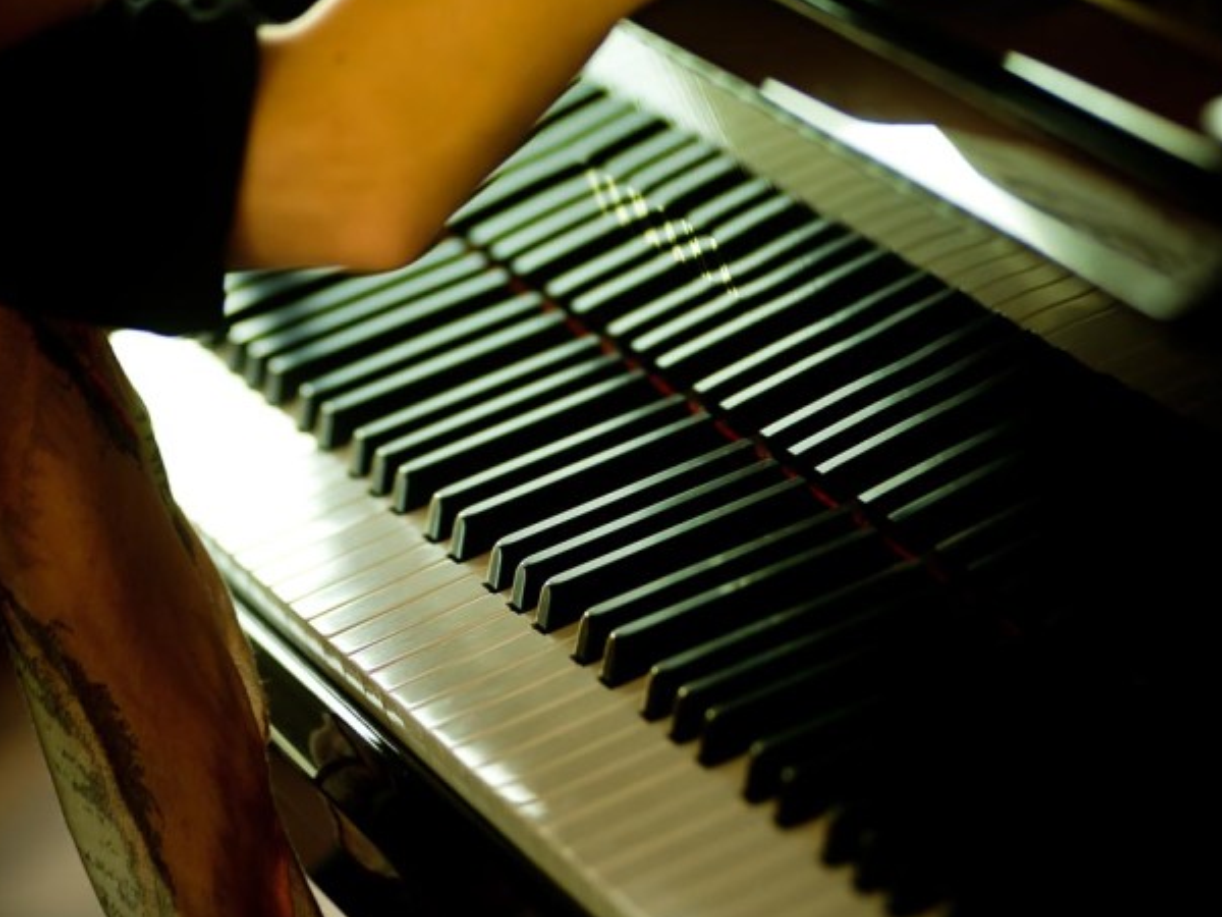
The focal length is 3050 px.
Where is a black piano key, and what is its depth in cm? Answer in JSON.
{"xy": [728, 591], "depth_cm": 80.9}
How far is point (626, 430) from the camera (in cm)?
88.4
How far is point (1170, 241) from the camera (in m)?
0.71
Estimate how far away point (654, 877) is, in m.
0.75
